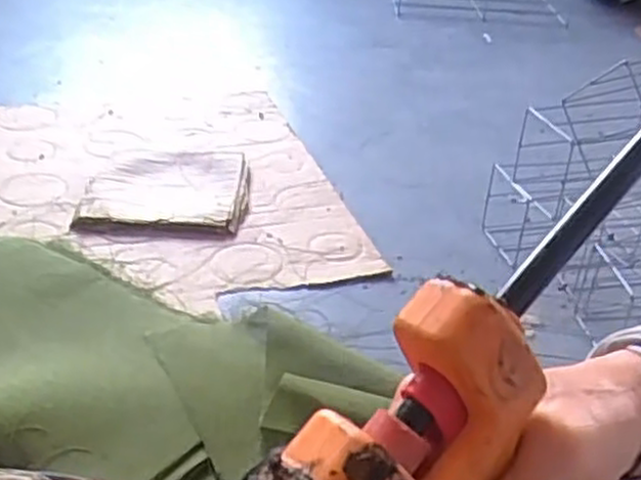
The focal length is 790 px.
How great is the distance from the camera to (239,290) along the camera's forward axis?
1263 mm

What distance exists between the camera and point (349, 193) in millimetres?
1530

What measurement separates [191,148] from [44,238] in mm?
387

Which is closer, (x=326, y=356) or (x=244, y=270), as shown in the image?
(x=326, y=356)

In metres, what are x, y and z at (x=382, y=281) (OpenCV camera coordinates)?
(0.103, 0.070, 1.299)

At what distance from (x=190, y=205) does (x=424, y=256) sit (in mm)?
426

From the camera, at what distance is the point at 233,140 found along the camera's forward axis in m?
1.664

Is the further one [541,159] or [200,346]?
[541,159]

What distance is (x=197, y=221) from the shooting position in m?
1.395

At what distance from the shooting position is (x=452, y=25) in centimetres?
244.0

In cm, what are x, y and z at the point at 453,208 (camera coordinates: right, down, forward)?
(25.5, -6.0, 150.8)

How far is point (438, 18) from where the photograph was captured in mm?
2483

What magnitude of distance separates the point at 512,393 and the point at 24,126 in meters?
1.643

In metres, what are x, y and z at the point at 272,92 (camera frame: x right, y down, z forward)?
(-0.111, -0.350, 1.919)

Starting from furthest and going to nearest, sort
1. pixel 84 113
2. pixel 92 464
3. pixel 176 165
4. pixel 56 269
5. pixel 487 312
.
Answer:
1. pixel 84 113
2. pixel 176 165
3. pixel 56 269
4. pixel 92 464
5. pixel 487 312

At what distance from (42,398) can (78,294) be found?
244 millimetres

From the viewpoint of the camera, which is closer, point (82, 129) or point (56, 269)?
point (56, 269)

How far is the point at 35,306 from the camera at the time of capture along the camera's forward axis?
1.135 metres

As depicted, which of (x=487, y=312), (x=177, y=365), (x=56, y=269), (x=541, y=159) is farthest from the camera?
(x=541, y=159)

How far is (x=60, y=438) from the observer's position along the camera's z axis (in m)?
0.923

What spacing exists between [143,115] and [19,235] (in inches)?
20.25

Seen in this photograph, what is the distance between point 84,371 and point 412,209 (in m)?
0.719

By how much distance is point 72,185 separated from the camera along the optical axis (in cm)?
152.0
